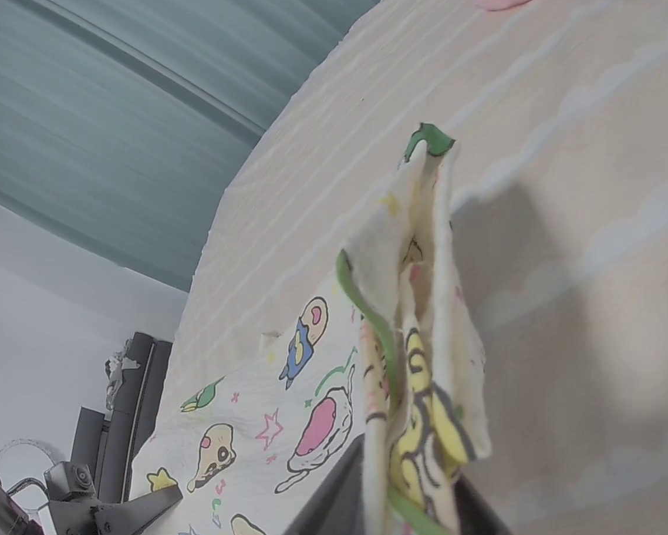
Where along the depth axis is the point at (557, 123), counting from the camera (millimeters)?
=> 127 mm
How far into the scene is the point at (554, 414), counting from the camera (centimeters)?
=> 8.4 cm
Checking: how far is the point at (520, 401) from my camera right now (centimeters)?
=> 9.6 cm
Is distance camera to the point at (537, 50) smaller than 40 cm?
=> yep
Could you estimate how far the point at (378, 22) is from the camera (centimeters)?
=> 60.7 cm
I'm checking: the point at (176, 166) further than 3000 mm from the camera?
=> nope
